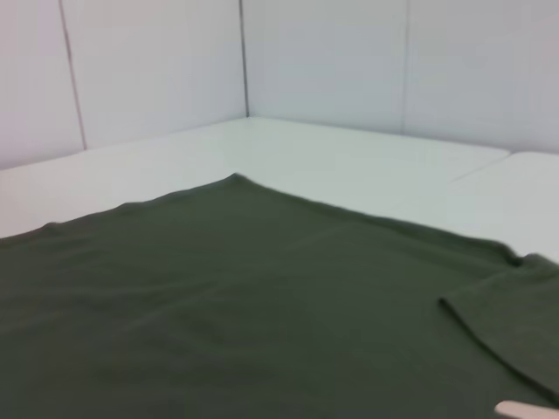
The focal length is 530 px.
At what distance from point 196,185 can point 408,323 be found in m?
0.418

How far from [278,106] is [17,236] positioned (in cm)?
68.0

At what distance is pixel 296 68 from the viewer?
1.069 m

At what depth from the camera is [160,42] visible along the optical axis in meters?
1.002

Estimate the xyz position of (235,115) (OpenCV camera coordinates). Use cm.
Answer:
(-8.4, -21.5, 117.1)

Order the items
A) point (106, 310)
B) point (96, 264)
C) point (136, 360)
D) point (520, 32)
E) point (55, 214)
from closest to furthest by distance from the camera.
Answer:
point (136, 360) < point (106, 310) < point (96, 264) < point (55, 214) < point (520, 32)

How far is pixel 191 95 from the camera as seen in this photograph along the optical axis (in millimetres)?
1076

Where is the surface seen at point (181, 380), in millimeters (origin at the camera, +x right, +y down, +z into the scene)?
(-55, 99, 317)

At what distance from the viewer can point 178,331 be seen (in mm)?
369

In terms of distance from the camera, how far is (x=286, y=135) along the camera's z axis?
3.243 ft

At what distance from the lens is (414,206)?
0.590m

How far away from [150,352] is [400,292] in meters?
0.185

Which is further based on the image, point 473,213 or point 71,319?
point 473,213

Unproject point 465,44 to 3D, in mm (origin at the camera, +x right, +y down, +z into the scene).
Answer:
(291, -258, 817)

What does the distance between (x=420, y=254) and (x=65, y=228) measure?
0.372 meters

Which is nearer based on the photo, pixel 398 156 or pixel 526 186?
pixel 526 186

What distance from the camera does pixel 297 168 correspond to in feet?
2.521

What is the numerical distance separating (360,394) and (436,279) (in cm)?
15.1

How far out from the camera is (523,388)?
296mm

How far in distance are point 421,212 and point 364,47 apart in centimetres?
47.6

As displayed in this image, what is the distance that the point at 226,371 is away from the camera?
323 millimetres

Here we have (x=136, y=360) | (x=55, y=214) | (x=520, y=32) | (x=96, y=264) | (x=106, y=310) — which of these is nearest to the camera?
(x=136, y=360)

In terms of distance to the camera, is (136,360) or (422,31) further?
(422,31)
